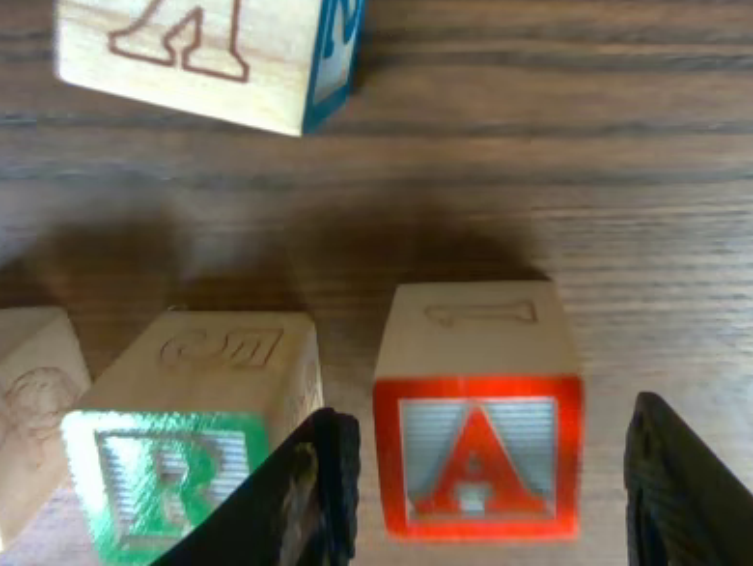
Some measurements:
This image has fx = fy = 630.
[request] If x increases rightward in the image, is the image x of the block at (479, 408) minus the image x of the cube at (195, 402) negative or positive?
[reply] Positive
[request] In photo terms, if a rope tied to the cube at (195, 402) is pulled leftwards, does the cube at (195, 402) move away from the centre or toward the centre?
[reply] Away from the centre
